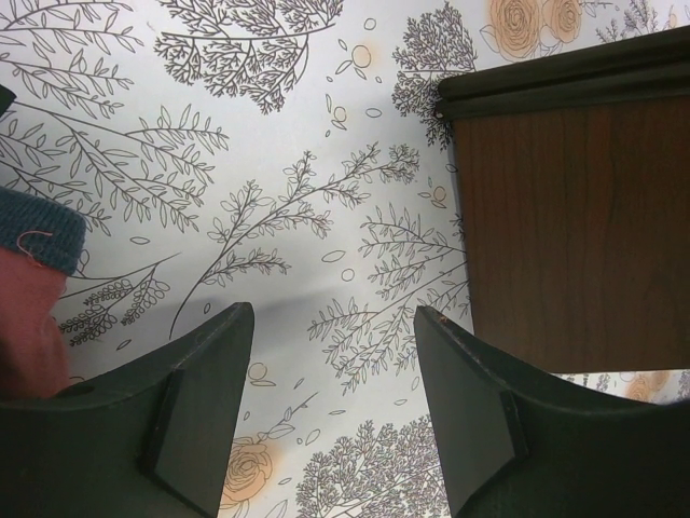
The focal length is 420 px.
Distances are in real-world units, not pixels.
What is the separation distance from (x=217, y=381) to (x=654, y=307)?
0.146 meters

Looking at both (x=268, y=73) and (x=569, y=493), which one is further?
(x=268, y=73)

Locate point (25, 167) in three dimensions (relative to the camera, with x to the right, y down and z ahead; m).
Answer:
(-0.092, -0.028, 0.123)

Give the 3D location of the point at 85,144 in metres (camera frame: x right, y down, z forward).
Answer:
(-0.078, -0.037, 0.130)

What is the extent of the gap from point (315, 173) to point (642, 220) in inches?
4.58

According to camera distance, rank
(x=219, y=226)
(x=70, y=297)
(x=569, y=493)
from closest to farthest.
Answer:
(x=569, y=493), (x=70, y=297), (x=219, y=226)

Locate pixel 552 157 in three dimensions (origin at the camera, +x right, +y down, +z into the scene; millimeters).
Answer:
(81, -40, 158)

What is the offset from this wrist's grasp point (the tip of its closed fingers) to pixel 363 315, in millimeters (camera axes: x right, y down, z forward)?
(14, 6, 44)

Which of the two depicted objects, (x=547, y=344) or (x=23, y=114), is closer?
(x=23, y=114)

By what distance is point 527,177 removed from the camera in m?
0.170

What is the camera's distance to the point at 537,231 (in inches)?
6.87

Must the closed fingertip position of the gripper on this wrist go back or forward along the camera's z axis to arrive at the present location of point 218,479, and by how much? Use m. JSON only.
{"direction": "back", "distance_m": 0.039}

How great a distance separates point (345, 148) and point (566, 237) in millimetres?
95

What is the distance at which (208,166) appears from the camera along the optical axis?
149mm

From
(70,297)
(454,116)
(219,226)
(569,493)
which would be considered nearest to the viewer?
(569,493)

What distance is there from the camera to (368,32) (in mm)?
172

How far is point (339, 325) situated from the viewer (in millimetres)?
187

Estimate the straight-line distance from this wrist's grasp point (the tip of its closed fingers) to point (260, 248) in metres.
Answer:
0.039

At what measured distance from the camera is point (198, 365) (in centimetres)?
9.4

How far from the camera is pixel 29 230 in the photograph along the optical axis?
0.339 feet

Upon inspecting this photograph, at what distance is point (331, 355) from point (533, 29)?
0.197m

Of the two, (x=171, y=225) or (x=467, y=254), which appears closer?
(x=171, y=225)

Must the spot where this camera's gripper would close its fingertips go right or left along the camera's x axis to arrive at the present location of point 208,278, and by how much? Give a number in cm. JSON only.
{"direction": "left", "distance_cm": 4.6}

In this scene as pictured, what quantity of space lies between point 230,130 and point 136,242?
51 millimetres

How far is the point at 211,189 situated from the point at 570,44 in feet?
0.718

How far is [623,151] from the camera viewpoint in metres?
0.136

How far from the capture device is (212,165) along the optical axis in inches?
5.91
